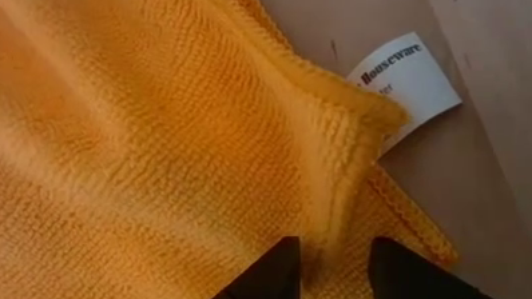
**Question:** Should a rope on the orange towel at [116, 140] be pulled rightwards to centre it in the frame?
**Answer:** yes

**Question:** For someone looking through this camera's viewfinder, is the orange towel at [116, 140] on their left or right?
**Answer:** left

